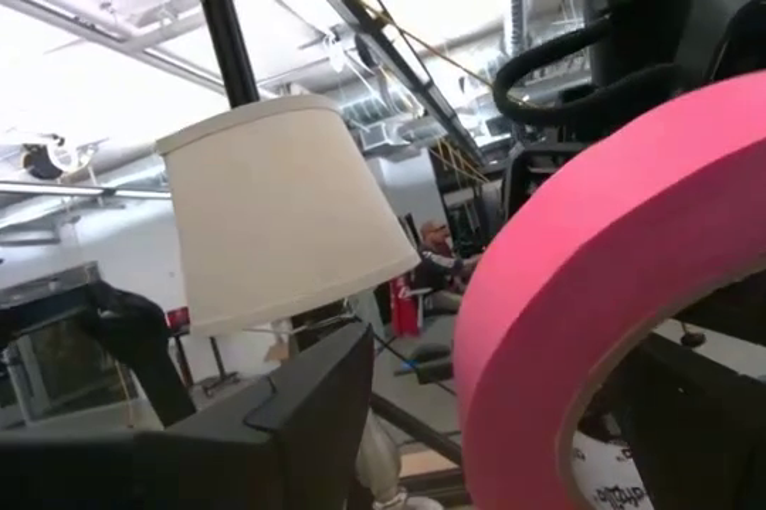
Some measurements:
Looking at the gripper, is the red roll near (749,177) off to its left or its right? Right.
